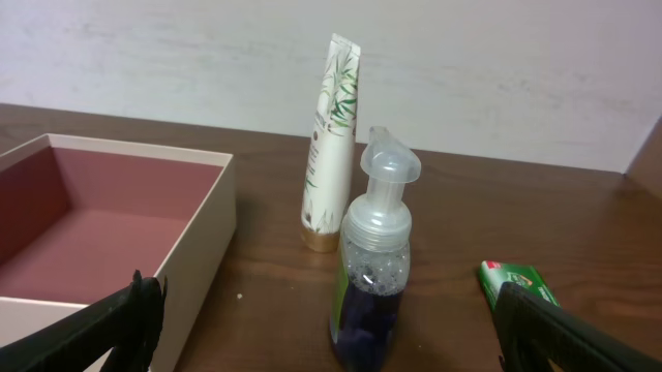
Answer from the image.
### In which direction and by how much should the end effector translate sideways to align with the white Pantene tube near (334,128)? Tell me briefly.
That's 0.4 cm to the right.

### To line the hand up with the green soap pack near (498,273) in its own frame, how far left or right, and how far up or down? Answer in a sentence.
It's 16.2 cm to the right and 13.9 cm down in the gripper's frame.

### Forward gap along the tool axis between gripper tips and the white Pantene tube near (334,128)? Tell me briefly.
Around 21.4 cm forward.

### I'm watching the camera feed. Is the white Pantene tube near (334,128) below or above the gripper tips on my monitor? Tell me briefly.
The white Pantene tube near (334,128) appears above the gripper tips in the picture.

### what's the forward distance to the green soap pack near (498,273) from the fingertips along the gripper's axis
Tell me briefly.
Roughly 18.5 cm ahead of the tips.

